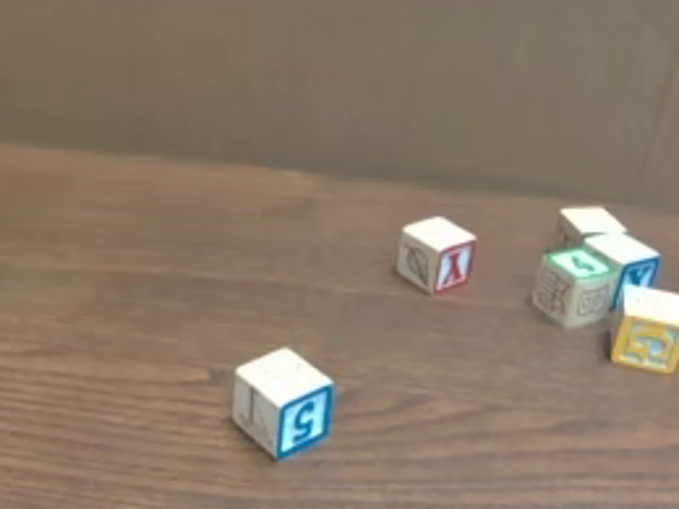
<question>If someone pokes the left side of the white-sided cube at 280,390 from the camera's perspective, does it slide closer or farther with respect to the green-faced cube at 578,280?</question>
<answer>Closer.</answer>
<question>Which side of the white-sided cube at 280,390, right or left in the image, would need padding to protect it from a sideways knock against the pale cube at 437,246?</question>
<answer>Right.</answer>
<question>Suppose something hits the pale cube at 437,246 on the side opposite the green-faced cube at 578,280. Does the pale cube at 437,246 move right or left in the image?</question>
<answer>Right.</answer>
<question>If someone viewed this photo upside down, would the pale cube at 437,246 look lower than the white-sided cube at 280,390 to them?</question>
<answer>Yes.</answer>
